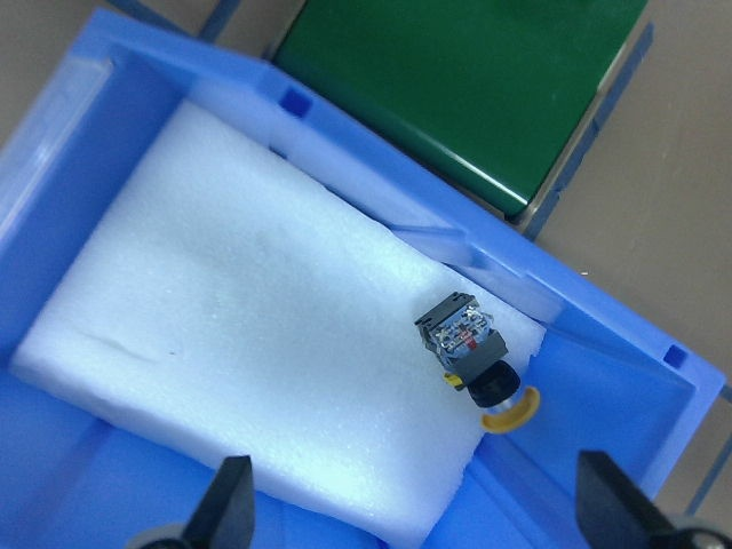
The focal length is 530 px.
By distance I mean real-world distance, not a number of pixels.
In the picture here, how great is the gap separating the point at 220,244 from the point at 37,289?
8.4cm

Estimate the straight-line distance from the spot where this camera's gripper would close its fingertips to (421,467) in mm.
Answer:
153

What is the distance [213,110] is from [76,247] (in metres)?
0.092

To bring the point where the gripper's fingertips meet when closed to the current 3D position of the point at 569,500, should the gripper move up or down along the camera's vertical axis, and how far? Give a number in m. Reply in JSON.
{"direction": "down", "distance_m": 0.041}

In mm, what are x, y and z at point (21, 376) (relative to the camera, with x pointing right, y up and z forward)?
(-171, -51, 258)

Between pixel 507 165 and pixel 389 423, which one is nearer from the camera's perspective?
pixel 507 165

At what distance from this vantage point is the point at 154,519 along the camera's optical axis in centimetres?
24.0

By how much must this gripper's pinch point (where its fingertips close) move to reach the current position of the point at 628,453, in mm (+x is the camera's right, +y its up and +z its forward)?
(94, -16, 57)

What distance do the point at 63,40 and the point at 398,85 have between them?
0.562 feet

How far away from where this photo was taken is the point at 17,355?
0.254m

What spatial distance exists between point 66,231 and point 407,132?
16.1 centimetres

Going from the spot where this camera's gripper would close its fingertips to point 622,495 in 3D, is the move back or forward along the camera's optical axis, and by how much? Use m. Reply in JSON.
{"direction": "back", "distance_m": 0.041}

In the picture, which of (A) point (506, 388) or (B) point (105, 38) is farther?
(A) point (506, 388)

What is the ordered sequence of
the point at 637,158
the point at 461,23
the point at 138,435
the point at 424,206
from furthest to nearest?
1. the point at 637,158
2. the point at 138,435
3. the point at 461,23
4. the point at 424,206

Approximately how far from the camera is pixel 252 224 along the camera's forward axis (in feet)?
0.890

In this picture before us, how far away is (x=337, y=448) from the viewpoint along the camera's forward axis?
0.963 feet

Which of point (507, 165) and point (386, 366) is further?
point (386, 366)

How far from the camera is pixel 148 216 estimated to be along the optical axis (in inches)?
10.29

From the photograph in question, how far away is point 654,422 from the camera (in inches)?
8.43

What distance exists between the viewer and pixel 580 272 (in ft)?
1.162

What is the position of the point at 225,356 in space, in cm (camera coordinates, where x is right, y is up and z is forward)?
(-7.6, -4.3, 27.6)

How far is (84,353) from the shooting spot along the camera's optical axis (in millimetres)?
260

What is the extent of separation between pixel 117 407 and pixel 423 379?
6.33 inches

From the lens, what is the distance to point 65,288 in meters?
0.257

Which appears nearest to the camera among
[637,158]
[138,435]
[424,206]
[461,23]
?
[424,206]

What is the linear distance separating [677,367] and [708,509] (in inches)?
11.15

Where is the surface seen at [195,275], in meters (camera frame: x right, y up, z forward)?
(-0.089, -0.001, 0.269)
